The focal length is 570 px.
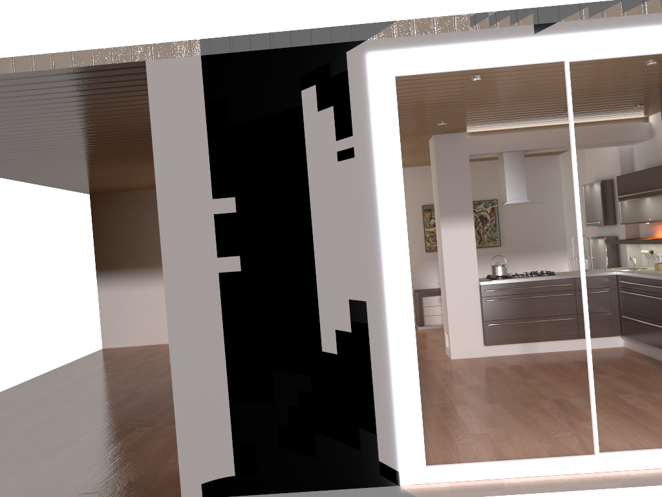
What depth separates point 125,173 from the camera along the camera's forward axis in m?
7.90

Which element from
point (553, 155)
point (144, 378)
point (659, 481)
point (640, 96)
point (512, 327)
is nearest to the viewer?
point (659, 481)

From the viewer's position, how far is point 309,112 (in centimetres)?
347

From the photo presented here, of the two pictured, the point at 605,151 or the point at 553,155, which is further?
the point at 553,155

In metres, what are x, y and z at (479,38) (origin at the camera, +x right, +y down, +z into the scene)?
(0.89, -1.26, 3.43)

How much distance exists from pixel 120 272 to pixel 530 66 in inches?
311

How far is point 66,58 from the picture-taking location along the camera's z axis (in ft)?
11.6

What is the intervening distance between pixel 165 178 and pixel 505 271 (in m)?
4.63

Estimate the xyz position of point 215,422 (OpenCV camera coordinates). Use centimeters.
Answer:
(-71, 107, 351)

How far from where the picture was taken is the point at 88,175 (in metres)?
7.88

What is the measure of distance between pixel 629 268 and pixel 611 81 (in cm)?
303

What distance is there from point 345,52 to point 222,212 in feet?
4.01

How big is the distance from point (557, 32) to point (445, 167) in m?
3.47

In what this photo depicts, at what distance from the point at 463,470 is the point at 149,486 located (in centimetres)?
203

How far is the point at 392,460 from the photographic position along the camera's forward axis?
11.4 ft

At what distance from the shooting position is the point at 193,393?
11.5ft

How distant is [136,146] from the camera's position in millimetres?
6129

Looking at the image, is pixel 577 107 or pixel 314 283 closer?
pixel 314 283

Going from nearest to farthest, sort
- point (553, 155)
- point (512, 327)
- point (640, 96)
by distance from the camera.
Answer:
1. point (640, 96)
2. point (512, 327)
3. point (553, 155)

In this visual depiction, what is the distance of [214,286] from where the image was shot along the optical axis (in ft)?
11.5

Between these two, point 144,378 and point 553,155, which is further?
point 553,155

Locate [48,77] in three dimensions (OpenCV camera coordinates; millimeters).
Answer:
(-1815, -1093, 3679)

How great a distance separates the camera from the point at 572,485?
11.3 feet
